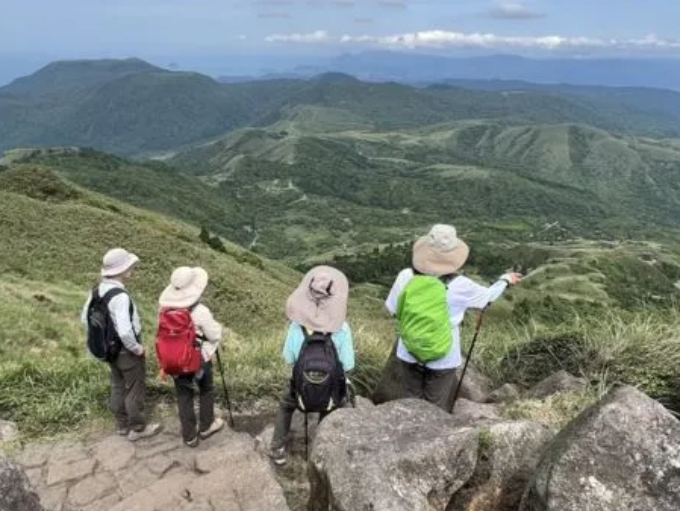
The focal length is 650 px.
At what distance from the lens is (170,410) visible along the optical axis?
9353 mm

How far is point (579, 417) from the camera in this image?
17.2ft

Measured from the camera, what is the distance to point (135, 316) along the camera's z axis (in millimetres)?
8352

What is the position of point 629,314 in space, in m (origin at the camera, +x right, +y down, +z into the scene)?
(5.67, 1.16, 12.78)

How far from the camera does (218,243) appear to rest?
2419 inches

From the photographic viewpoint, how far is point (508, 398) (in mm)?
9780

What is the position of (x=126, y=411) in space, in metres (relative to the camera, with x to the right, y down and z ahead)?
(-2.82, 2.06, 8.58)

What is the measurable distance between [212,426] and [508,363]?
5186 mm

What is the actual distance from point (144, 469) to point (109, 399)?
134cm

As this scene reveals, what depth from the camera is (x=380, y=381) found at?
32.2 feet

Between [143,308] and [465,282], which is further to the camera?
[143,308]

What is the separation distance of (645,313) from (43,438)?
10010mm

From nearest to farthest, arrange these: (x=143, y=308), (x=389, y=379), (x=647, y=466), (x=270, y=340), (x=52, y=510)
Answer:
(x=647, y=466) < (x=52, y=510) < (x=389, y=379) < (x=270, y=340) < (x=143, y=308)

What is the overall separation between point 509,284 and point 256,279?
3666 centimetres

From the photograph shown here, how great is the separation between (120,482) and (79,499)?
0.48 metres

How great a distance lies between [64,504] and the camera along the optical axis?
7150 mm

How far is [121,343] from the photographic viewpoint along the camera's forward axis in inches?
324

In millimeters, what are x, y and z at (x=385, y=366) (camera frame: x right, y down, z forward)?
(703, 1714, 10074)

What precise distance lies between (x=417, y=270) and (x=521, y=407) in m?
2.26

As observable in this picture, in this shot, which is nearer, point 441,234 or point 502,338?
point 441,234

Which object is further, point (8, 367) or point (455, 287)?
point (8, 367)

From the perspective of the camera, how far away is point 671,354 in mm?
8917

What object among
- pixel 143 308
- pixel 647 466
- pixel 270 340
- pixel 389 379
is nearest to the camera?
pixel 647 466
